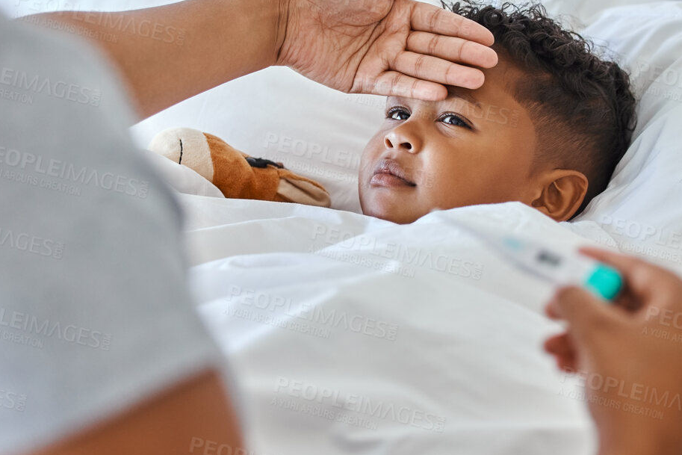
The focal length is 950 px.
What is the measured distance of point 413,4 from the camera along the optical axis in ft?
3.65

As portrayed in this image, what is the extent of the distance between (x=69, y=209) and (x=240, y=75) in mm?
694

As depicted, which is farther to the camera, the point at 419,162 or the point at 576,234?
the point at 419,162

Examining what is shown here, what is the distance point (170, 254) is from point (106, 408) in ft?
0.21

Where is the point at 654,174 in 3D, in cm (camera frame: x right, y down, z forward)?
(34, -6, 104)

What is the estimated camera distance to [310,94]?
1.32m

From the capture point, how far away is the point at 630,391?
0.51 metres

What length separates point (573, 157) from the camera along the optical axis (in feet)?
3.90

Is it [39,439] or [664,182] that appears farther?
[664,182]

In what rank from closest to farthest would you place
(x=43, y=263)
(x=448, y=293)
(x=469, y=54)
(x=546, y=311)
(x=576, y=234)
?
1. (x=43, y=263)
2. (x=546, y=311)
3. (x=448, y=293)
4. (x=576, y=234)
5. (x=469, y=54)

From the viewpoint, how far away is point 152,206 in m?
0.38

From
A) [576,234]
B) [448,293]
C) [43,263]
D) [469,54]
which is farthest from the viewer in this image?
[469,54]

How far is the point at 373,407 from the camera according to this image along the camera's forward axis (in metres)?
0.68

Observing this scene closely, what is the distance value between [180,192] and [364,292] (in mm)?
437

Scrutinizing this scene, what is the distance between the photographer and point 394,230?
92cm

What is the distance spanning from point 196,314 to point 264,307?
1.23ft

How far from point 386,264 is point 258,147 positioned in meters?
0.55

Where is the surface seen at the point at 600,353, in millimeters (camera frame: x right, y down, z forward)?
(138, 66, 508)

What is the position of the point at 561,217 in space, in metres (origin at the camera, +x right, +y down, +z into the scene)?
(0.27, -0.01, 1.16)

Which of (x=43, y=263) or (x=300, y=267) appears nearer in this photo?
(x=43, y=263)

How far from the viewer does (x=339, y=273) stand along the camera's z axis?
0.79m

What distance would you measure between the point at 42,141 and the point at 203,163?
0.79 m

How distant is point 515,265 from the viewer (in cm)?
72
